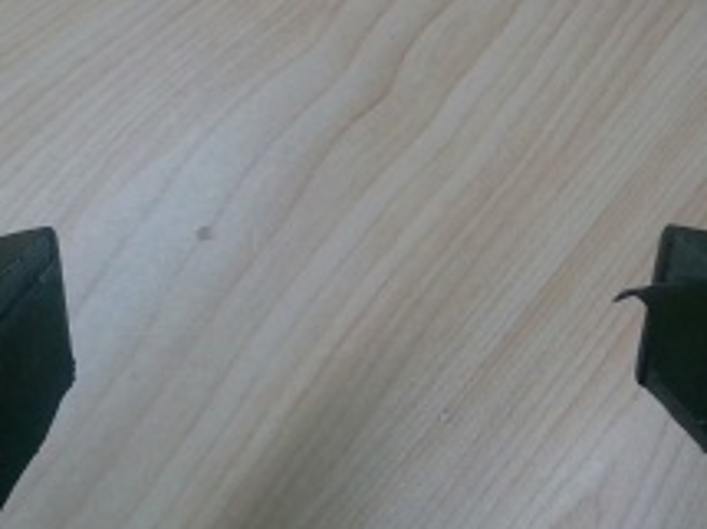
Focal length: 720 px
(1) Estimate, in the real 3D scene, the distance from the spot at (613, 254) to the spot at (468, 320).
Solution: ~0.050 metres
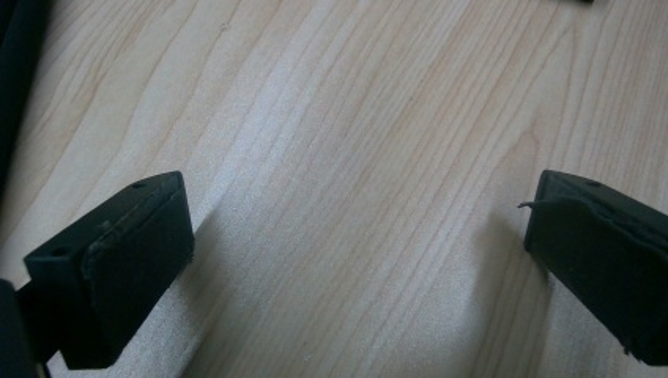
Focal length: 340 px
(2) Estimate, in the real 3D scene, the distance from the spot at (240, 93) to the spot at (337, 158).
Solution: ~0.041 metres
